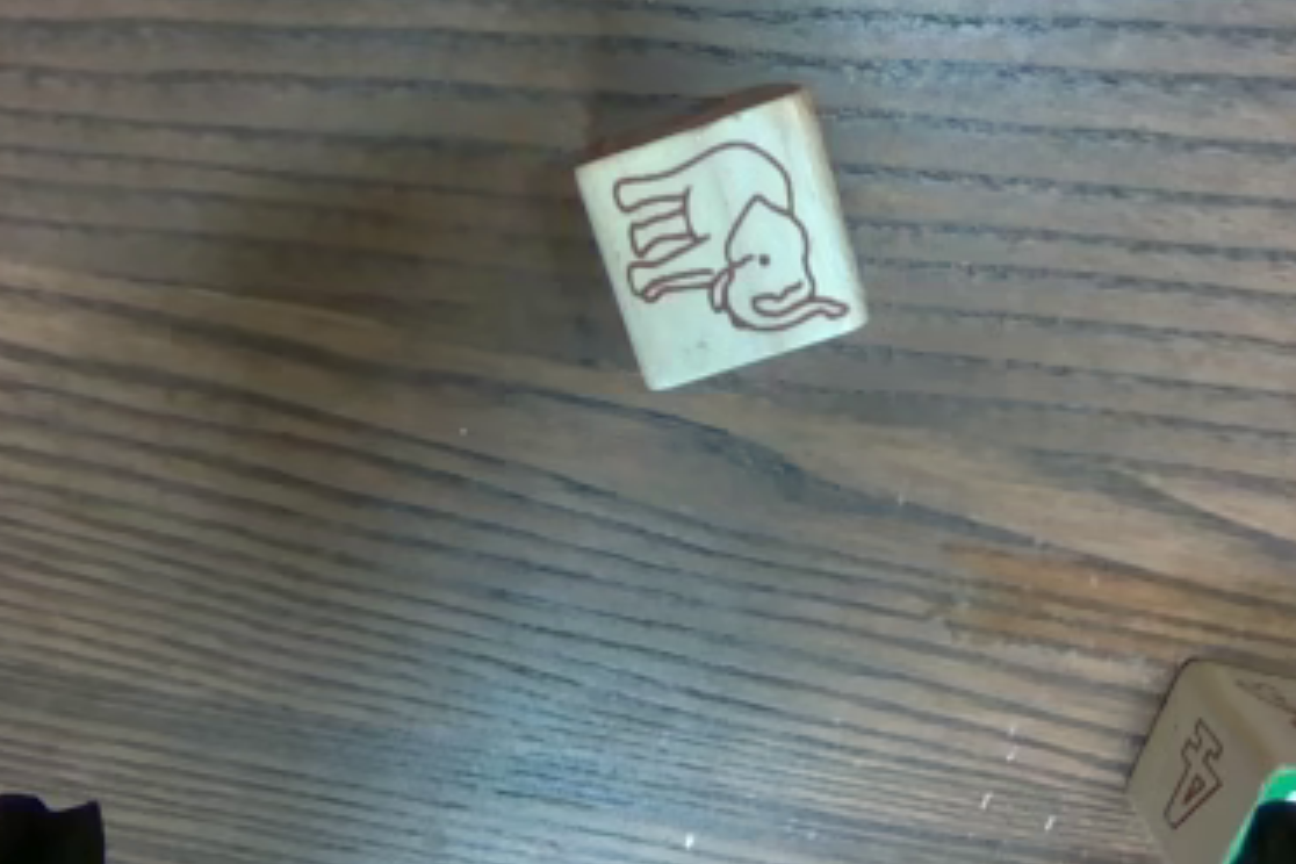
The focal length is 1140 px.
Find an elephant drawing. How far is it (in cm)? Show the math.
Position in the image: (722, 242)
Edges: (628, 284), (800, 224)
Size in pixels = sqrt((800 - 628)**2 + (284 - 224)**2) = 182 px
Physical size ~ 2.2 cm
Depth = focal length * physical size / size in pixels = 1140 * 2.2 / 182 = 13.8 cm
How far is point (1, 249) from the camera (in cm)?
17.3
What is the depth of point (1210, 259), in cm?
16.9
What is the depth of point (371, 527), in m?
0.19
